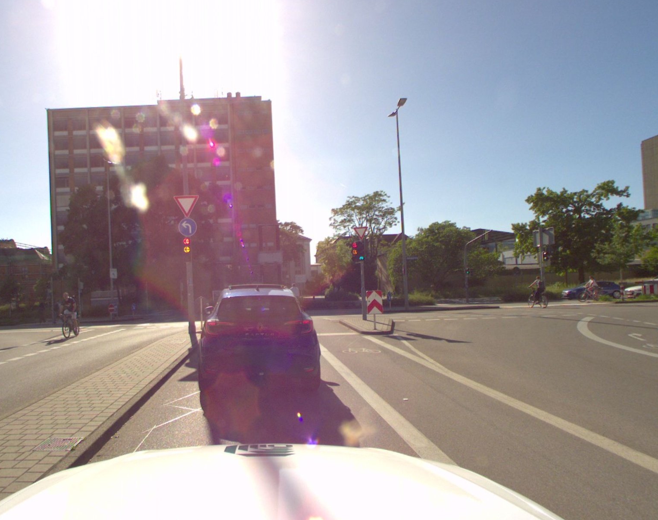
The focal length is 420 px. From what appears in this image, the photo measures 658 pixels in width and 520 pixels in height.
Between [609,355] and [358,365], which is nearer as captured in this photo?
[358,365]

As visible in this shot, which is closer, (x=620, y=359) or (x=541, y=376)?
(x=541, y=376)

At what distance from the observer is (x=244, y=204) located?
79.0 m

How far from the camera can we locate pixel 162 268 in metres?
48.7

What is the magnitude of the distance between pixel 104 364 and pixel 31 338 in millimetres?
10917

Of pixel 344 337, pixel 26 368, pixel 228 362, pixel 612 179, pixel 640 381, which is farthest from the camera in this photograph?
pixel 612 179

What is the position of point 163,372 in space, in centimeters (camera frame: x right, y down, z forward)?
(-287, 191, 672)

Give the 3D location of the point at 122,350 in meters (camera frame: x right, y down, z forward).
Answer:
(-5.40, 2.32, 9.96)

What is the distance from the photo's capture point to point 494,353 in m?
9.78

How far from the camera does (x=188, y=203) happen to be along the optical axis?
13479 millimetres

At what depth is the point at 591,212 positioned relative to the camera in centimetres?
5197

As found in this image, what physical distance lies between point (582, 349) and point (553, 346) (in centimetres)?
61

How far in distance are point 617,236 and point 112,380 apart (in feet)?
146

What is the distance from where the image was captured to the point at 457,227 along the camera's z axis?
150ft

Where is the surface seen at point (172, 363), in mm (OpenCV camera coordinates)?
(-3066, 1975, 7603)

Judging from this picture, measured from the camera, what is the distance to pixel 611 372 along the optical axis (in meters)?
8.00

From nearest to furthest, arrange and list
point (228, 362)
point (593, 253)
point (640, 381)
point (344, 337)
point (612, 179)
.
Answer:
point (228, 362) → point (640, 381) → point (344, 337) → point (593, 253) → point (612, 179)

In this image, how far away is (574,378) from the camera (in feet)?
24.2

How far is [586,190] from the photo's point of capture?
2100 inches

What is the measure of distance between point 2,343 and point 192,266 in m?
37.2

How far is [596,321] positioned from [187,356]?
13745 millimetres

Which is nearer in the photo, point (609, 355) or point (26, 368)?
point (26, 368)

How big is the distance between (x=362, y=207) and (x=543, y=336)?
56263 millimetres
